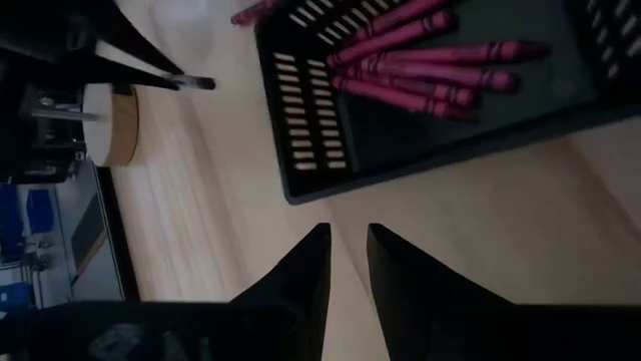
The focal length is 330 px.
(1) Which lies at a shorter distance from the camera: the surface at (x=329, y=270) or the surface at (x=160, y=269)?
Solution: The surface at (x=329, y=270).
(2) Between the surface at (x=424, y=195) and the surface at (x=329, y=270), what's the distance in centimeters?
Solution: 11.5 cm.
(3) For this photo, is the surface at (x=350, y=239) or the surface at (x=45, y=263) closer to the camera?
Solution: The surface at (x=350, y=239).
